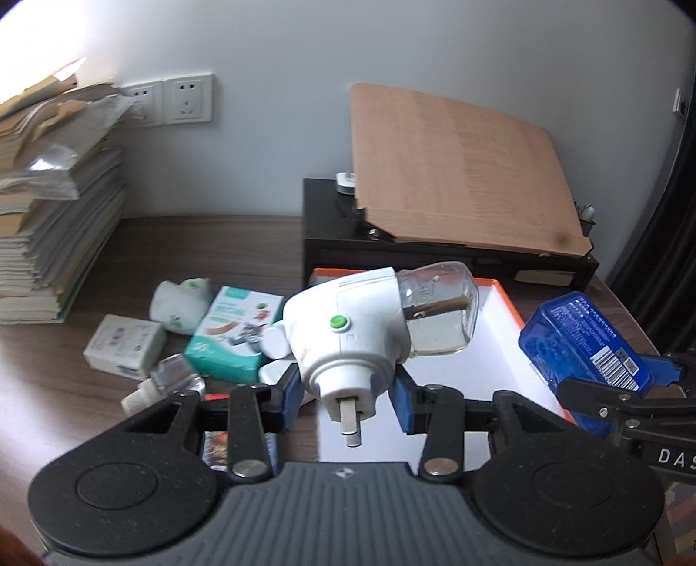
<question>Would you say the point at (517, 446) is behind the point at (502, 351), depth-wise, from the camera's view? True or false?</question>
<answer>False.</answer>
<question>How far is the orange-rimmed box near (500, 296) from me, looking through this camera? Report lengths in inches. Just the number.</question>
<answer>14.5</answer>
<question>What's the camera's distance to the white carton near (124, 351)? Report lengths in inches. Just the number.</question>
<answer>10.0</answer>
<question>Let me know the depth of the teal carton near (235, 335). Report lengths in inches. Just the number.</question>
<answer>11.3</answer>
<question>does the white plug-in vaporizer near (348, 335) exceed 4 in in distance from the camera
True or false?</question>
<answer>True.</answer>
